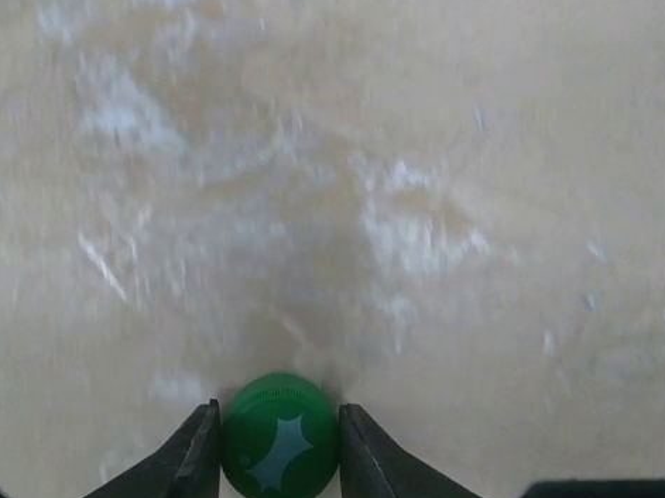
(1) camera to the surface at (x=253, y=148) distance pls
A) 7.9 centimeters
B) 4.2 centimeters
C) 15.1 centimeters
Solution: C
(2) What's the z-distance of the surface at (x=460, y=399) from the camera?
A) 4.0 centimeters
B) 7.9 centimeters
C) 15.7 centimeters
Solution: C
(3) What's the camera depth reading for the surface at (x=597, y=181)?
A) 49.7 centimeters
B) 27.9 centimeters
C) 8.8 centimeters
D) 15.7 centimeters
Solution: D
